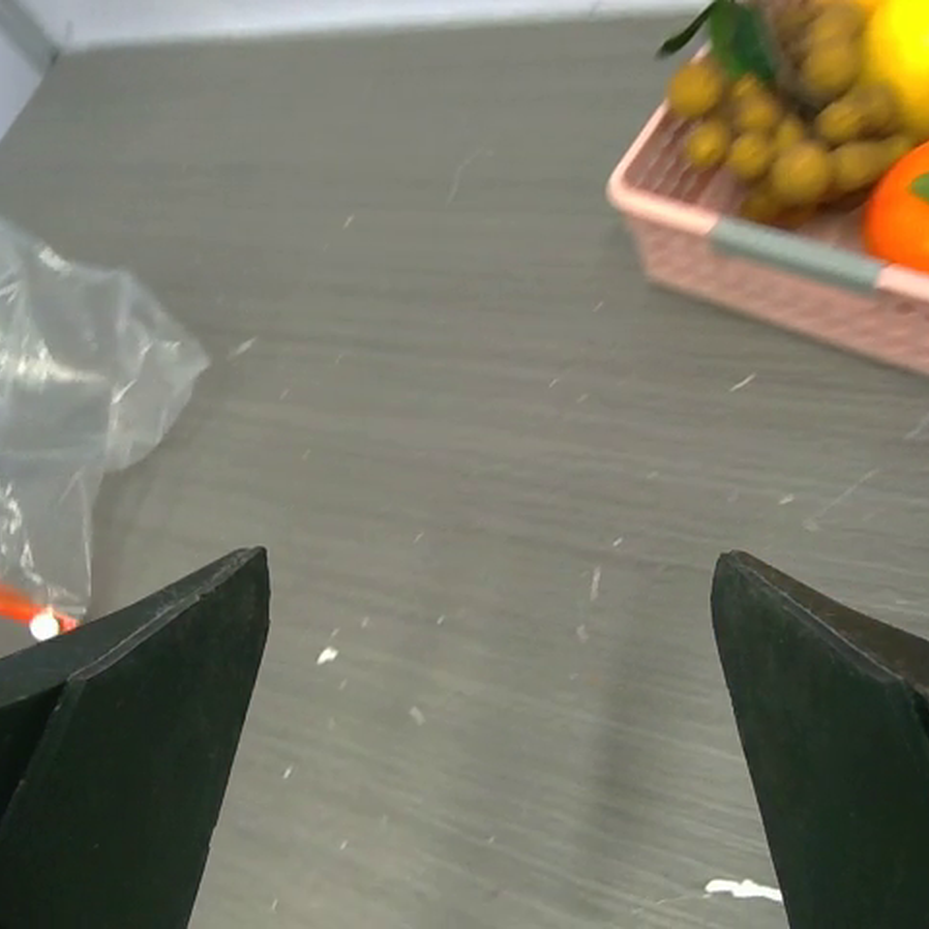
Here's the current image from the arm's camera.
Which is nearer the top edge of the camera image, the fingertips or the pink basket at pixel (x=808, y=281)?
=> the pink basket at pixel (x=808, y=281)
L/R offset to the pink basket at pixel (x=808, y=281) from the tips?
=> right 152 mm
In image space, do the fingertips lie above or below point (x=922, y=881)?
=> above
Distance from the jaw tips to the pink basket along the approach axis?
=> 225 mm
